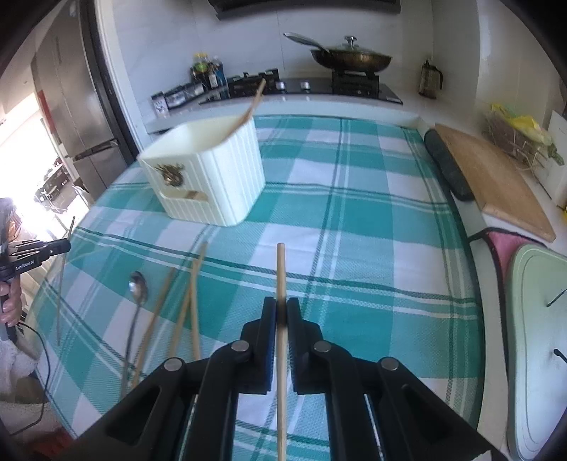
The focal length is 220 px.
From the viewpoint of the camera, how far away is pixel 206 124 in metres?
0.32

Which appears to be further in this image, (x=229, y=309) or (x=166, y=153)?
(x=166, y=153)

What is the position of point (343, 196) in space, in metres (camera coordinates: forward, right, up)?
(0.329, 0.102, 0.078)

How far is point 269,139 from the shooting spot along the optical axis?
0.49 metres

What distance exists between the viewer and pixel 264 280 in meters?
0.25

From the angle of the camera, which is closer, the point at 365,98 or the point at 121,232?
the point at 121,232

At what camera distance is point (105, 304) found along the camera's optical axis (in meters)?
0.25

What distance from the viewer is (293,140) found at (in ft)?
1.55

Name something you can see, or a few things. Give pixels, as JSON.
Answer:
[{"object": "pale green board", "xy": [535, 337]}, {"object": "wooden cutting board", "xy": [496, 184]}, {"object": "lidded wok", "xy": [354, 59]}]

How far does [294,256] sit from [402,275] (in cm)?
13.7

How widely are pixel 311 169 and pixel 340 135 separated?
7.03 inches

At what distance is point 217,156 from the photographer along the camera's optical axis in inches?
9.04

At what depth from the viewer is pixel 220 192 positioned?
0.26m

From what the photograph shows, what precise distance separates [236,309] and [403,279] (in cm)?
19.8

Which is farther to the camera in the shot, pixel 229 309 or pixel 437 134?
pixel 437 134

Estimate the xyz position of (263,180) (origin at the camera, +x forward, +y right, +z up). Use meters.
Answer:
(0.357, -0.028, 0.109)

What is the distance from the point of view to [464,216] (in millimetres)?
242

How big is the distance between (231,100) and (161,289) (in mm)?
705
